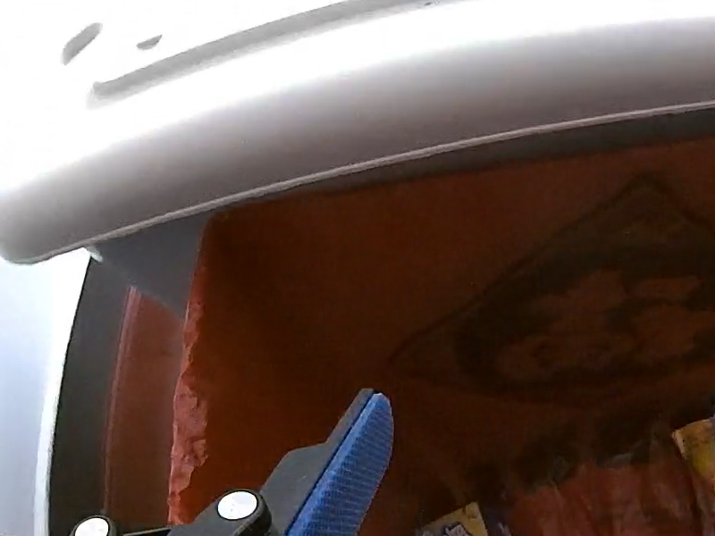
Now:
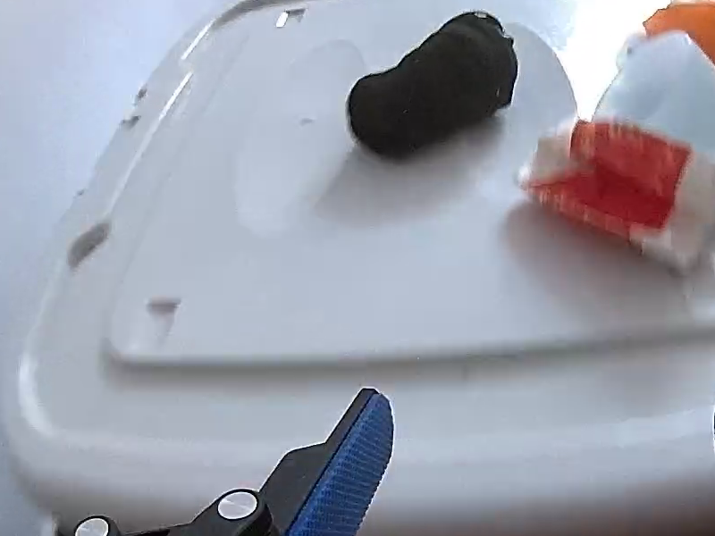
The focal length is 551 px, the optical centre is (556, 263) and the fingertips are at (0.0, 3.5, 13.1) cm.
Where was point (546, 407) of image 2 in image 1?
[505, 8]
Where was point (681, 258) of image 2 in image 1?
out of view
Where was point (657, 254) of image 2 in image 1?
out of view
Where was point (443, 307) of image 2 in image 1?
out of view
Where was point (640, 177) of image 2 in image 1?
out of view
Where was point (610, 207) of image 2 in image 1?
out of view
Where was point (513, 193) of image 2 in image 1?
out of view
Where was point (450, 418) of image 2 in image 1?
[412, 24]
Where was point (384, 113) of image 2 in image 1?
out of view
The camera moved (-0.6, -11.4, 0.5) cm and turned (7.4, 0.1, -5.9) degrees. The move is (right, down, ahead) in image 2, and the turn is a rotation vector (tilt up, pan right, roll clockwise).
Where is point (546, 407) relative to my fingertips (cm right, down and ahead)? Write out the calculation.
In image 1: (505, 8)
Lens distortion: too large to triangulate
Depth ≈ 17.6 cm
Right of the camera = (x − centre x) × depth ÷ focal length = (546 − 556) × 17.6 ÷ 551 = -0.3 cm
Down from the camera = (y − centre y) × depth ÷ focal length = (407 − 263) × 17.6 ÷ 551 = 4.6 cm
Offset = (right, down, depth) − fingertips = (-0.3, 4.6, 17.6) − (0.0, 3.5, 13.1) = (-0.3, 1.1, 4.5) cm
If I closed now, would that point be between the fingertips? no
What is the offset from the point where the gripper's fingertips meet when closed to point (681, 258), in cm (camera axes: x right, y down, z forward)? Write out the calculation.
In image 1: out of view, so can't triangulate
Depth ≈ 21.0 cm
Right of the camera = (x − centre x) × depth ÷ focal length = (681 − 556) × 21.0 ÷ 551 = 4.8 cm
Down from the camera = (y − centre y) × depth ÷ focal length = (258 − 263) × 21.0 ÷ 551 = -0.2 cm
Offset = (right, down, depth) − fingertips = (4.8, -0.2, 21.0) − (0.0, 3.5, 13.1) = (4.8, -3.7, 7.9) cm
If I closed now, would that point be between the fingertips? no
